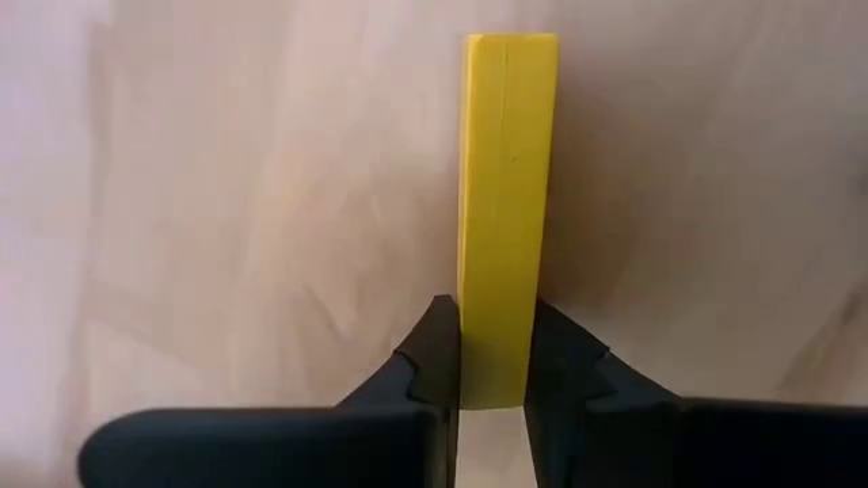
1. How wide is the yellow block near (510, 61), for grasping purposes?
0.015 meters
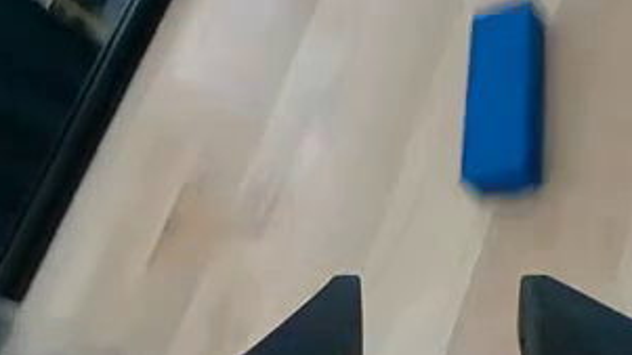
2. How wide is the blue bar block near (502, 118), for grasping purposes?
0.027 meters
